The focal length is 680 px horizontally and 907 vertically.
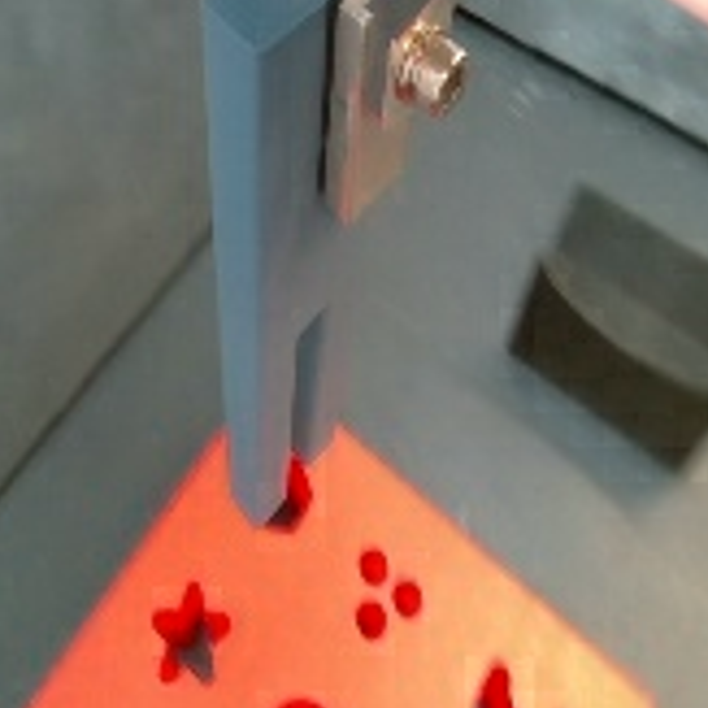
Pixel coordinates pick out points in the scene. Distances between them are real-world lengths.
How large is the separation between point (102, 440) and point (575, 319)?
299mm

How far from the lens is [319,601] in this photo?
0.35m

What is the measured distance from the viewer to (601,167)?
1.830 ft

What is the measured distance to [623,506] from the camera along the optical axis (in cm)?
43.9

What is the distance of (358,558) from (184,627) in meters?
0.09

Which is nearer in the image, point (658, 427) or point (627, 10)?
point (658, 427)

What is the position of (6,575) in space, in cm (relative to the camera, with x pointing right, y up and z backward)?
(-20.3, -9.8, -38.5)

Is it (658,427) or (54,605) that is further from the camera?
(658,427)

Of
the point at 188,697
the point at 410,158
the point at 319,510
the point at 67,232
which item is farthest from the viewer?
the point at 410,158

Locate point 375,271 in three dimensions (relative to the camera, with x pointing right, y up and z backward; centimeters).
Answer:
(1.5, 4.6, -49.8)

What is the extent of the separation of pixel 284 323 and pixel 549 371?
32.1 centimetres

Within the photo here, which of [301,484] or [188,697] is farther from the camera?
[301,484]

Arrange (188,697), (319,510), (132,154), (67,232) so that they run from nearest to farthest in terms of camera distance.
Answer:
1. (188,697)
2. (319,510)
3. (67,232)
4. (132,154)

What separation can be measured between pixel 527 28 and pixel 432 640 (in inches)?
16.92

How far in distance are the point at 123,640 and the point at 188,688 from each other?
37 millimetres

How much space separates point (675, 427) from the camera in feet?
1.41

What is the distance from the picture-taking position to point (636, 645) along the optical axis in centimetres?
40.5

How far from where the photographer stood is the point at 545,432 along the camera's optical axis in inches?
17.94

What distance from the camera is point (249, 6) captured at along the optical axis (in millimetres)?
120

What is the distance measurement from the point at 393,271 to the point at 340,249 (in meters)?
0.32

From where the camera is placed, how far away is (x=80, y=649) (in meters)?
0.33

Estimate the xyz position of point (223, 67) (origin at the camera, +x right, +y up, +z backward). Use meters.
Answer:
(-0.025, 0.041, -0.125)

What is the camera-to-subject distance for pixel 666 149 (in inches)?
22.50
